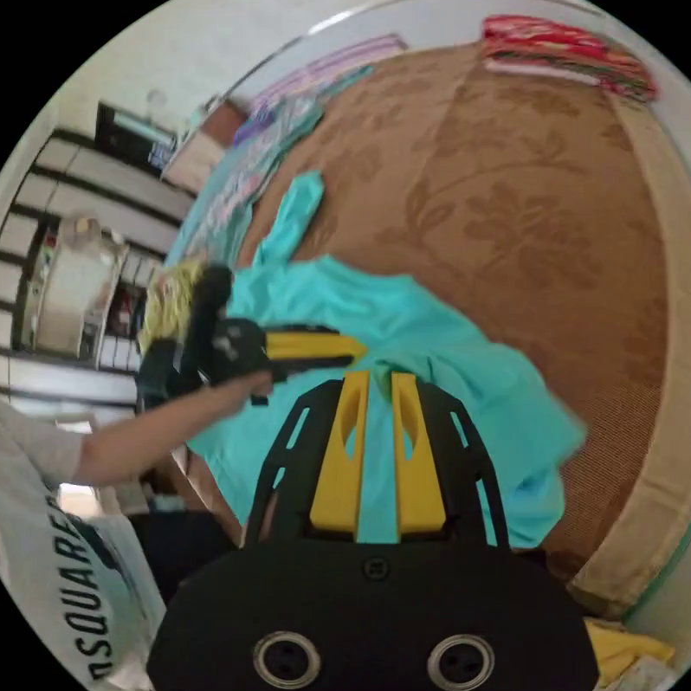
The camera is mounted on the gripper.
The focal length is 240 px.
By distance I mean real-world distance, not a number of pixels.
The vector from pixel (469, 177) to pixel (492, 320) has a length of 25.4 centimetres.
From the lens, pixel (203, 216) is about 109.4 centimetres away.
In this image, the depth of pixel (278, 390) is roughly 39.6 centimetres.
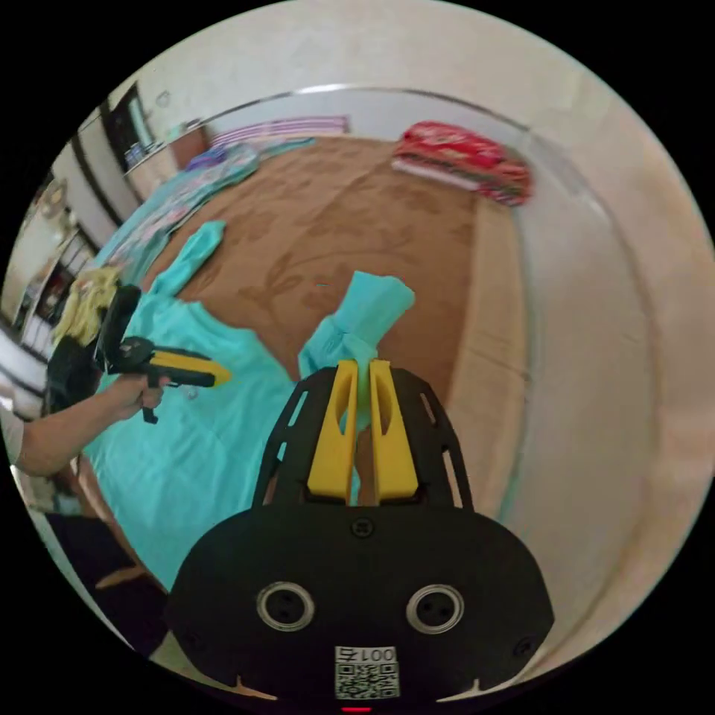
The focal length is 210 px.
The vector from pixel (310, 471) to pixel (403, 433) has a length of 3.6 centimetres.
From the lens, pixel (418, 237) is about 42.2 centimetres away.
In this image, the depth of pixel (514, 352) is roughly 32.5 centimetres.
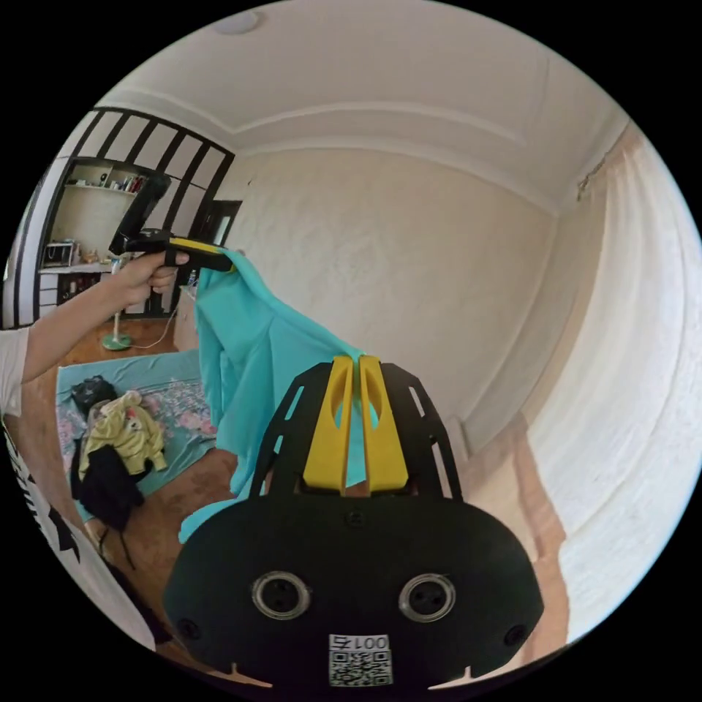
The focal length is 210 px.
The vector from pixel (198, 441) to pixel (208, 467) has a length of 20.4 centimetres.
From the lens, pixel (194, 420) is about 111.0 centimetres away.
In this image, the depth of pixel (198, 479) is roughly 80.8 centimetres.
